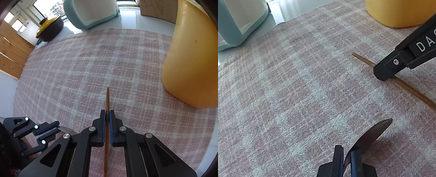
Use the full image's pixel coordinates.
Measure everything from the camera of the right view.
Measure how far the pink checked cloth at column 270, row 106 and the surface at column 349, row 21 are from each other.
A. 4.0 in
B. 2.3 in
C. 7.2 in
C
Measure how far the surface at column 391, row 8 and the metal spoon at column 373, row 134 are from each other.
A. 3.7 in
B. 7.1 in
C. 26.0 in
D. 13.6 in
B
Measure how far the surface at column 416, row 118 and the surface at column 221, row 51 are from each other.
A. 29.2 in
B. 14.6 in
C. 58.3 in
B
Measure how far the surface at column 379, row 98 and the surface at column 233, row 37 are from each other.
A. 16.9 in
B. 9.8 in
B
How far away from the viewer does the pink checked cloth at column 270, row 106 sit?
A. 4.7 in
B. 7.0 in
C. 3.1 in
B
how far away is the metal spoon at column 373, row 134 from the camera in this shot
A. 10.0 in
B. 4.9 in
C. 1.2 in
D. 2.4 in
B
